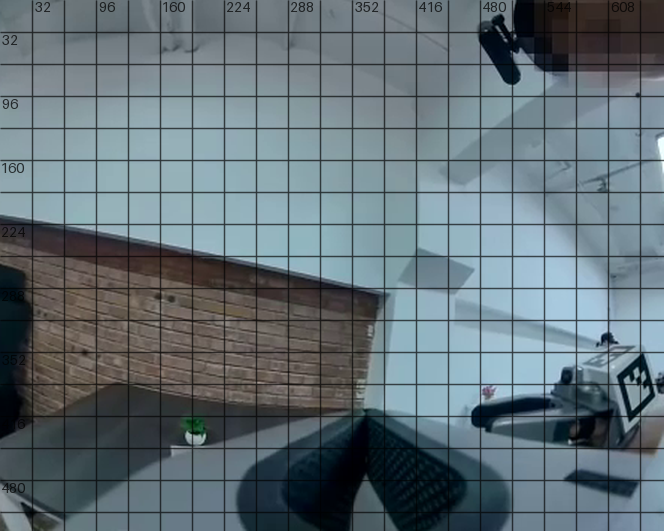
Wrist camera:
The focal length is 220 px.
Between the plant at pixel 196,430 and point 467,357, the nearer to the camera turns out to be the plant at pixel 196,430.
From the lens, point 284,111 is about 125 centimetres away.
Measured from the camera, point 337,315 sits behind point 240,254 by 19 centimetres.
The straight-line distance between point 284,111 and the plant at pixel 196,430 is 158 centimetres.
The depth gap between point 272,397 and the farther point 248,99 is 20 centimetres.
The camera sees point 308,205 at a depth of 114 centimetres.
